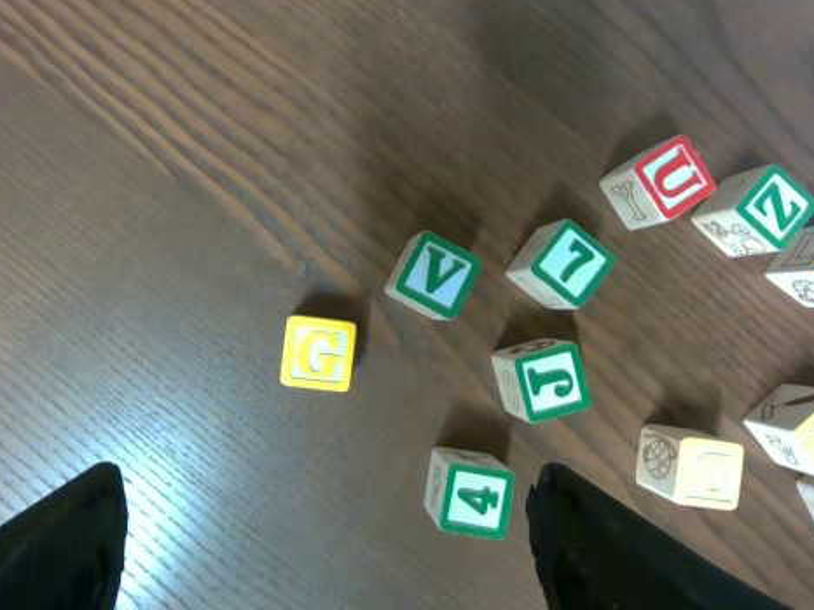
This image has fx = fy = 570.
Relative to the gripper, the green-lettered cube at (x=469, y=490) is on the right.
Only counting the approach direction, the green-lettered cube at (x=469, y=490) is forward of the fingertip plane by 0.11m.
For the fingertips to be even with the yellow block at (x=317, y=357), the arm must advance 0.14m.
